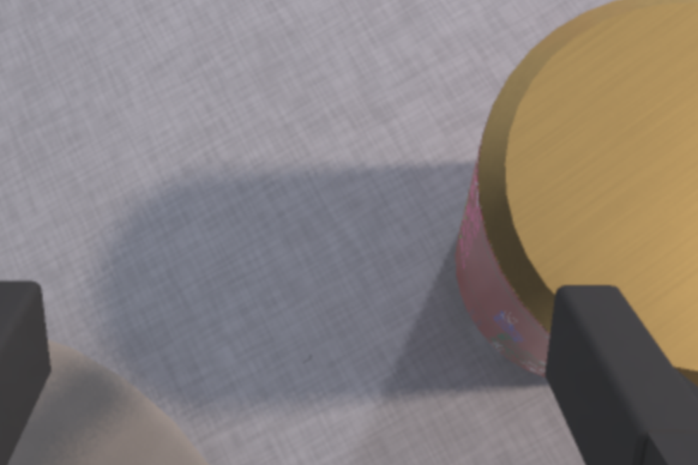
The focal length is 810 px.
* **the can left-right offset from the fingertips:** Right: 6 cm.
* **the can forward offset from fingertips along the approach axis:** 2 cm.
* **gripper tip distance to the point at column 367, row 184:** 15 cm.
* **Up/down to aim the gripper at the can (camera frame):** Up.
